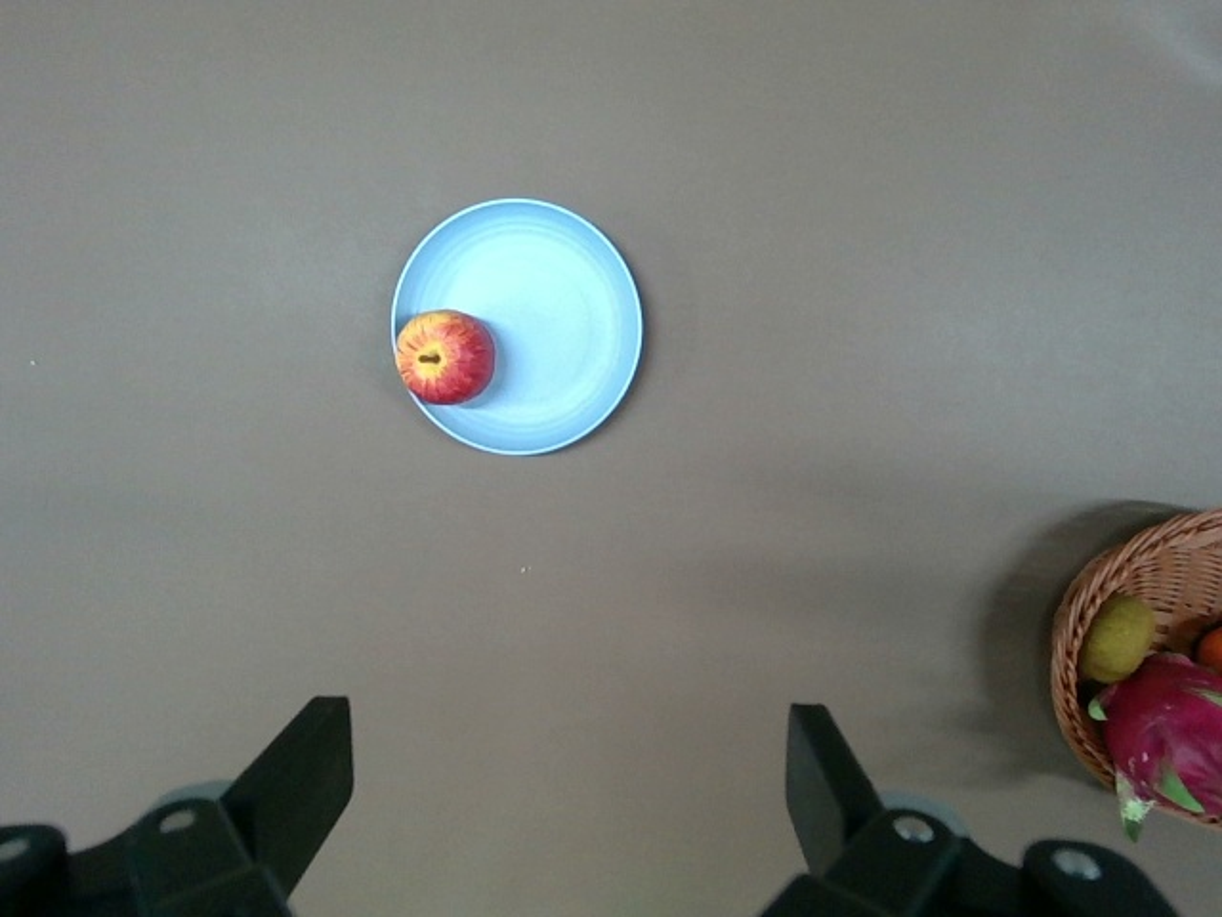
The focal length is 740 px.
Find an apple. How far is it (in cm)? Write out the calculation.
Position in the image: (443, 348)
Opposite edges: (396, 357), (493, 357)
Size in pixels = 493 − 396 = 97 px
Real size ≈ 7.3 cm
Distance from the camera = focal length × real size ÷ size in pixels = 740 × 7.3 ÷ 97 = 55.7 cm
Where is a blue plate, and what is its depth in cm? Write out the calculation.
Position in the image: (524, 266)
Opposite edges: (517, 199), (517, 453)
Size in pixels = 453 − 199 = 254 px
Real size ≈ 19.9 cm
Distance from the camera = focal length × real size ÷ size in pixels = 740 × 19.9 ÷ 254 = 58.0 cm
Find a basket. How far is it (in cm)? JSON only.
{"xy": [1169, 564], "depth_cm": 57.9}
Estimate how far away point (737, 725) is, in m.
0.64
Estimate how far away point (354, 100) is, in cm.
58.4
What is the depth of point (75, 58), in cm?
58.9
